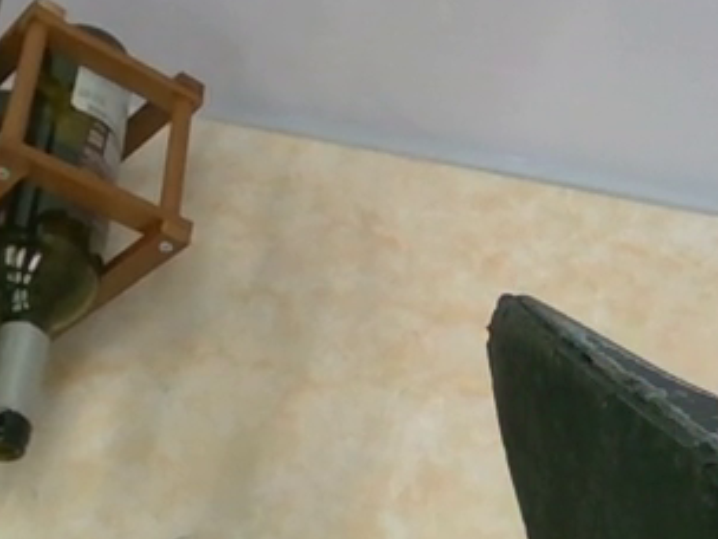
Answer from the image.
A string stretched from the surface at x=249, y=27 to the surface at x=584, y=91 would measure 0.25 meters.
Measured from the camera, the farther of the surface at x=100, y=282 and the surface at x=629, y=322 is the surface at x=629, y=322.
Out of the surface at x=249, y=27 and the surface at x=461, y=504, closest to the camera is the surface at x=461, y=504.
